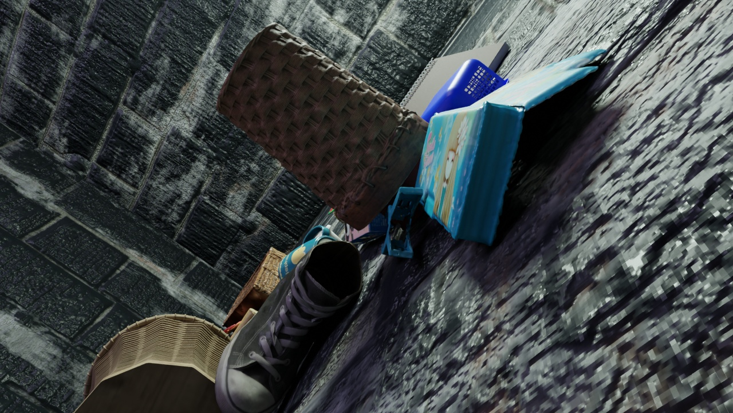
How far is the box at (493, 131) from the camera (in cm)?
43.8
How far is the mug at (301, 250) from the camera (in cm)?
91.8
